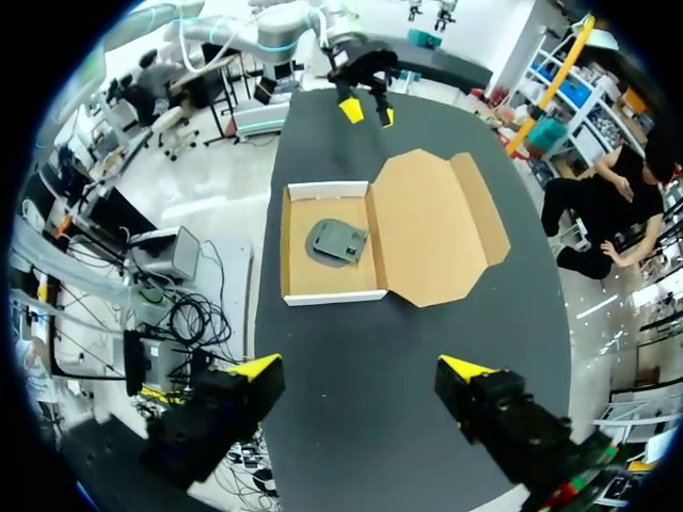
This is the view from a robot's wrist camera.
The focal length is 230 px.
The surface at (364, 169) is at a depth of 43.1 centimetres.
Measured in 3D, the distance from the surface at (364, 169) to the surface at (225, 237) is 106.2 centimetres.
Measured from the camera, the surface at (351, 254) is 35.3 centimetres away.
